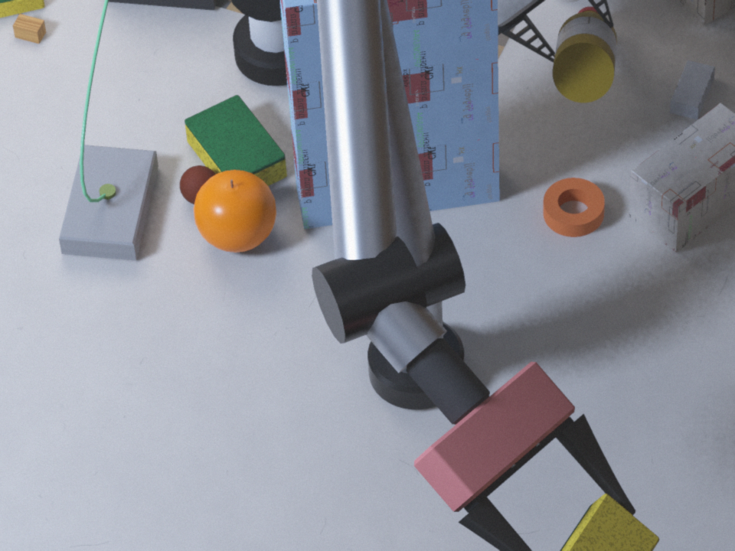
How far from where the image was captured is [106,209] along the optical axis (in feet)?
10.575

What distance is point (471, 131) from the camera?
10.348 ft

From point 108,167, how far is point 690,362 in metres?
0.617

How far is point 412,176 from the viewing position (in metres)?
2.918

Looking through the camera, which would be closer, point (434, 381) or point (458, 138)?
point (434, 381)

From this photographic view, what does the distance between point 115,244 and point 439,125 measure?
0.343 m

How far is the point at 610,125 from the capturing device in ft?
10.833

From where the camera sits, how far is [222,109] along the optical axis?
3.289 m

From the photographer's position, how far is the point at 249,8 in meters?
3.270

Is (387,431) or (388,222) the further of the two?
(387,431)

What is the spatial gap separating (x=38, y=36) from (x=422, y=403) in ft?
2.047

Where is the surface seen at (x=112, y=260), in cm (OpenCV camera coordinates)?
(-25.3, -1.5, 322.0)

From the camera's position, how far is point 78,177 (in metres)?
3.250

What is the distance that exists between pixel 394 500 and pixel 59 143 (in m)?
0.561

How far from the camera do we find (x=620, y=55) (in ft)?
11.022

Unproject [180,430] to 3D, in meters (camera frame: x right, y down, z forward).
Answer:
(-0.178, 0.147, 3.091)

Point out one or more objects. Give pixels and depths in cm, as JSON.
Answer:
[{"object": "block", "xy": [29, 28], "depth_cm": 338.8}, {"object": "bottle", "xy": [585, 57], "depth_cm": 314.2}]
